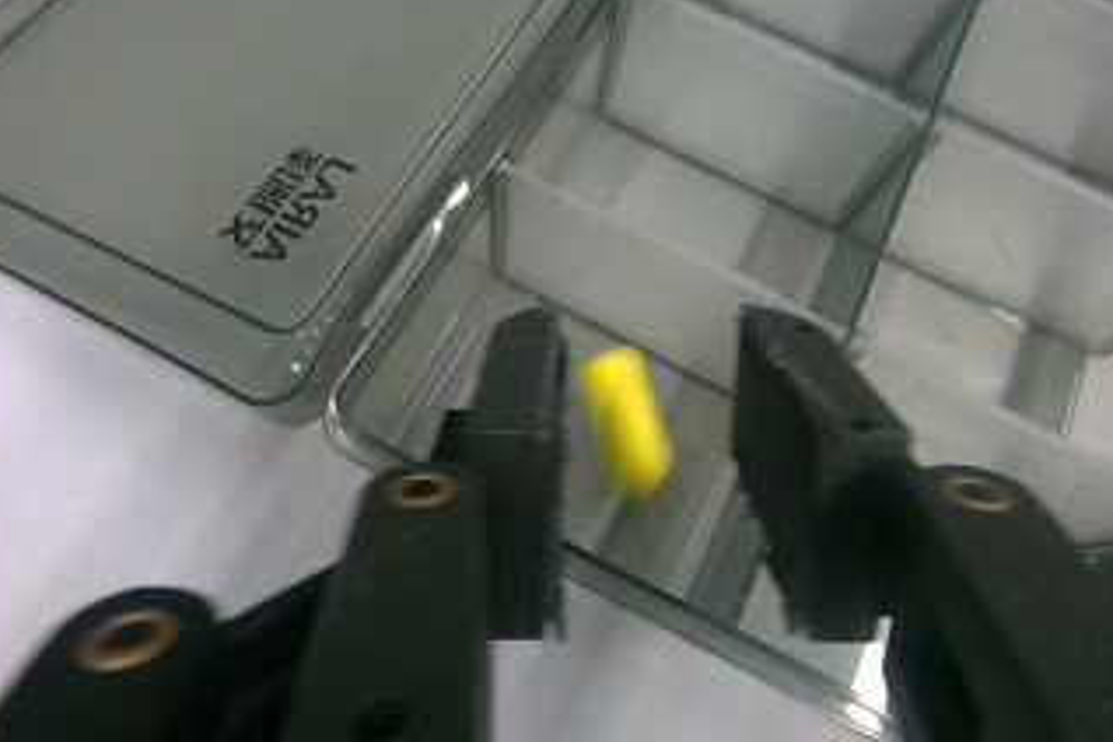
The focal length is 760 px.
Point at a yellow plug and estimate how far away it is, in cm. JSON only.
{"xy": [631, 425], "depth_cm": 14.2}
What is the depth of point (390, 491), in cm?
6.9
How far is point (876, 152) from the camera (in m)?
0.150
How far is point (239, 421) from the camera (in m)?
0.148
